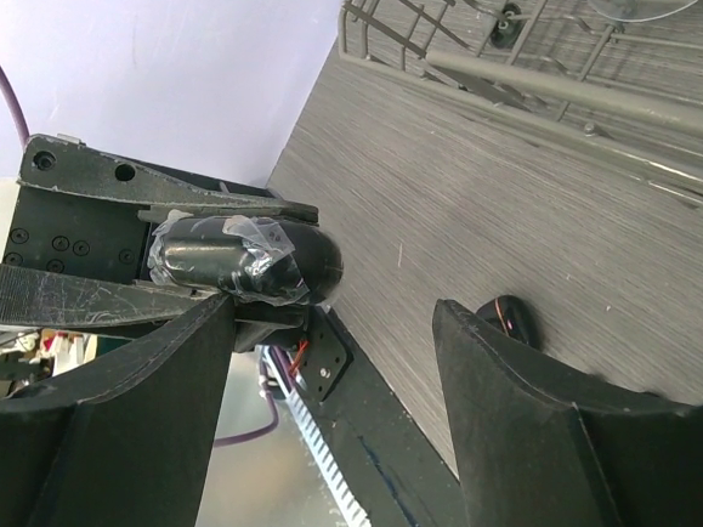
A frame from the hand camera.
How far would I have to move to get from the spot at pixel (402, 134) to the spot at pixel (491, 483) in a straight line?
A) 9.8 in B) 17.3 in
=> B)
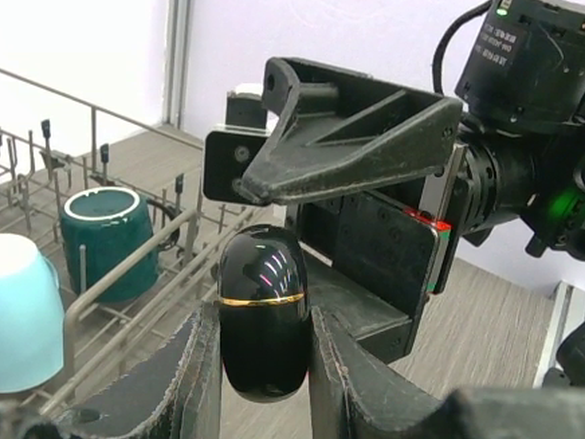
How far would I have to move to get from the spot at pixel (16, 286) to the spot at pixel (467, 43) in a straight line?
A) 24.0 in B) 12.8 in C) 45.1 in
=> A)
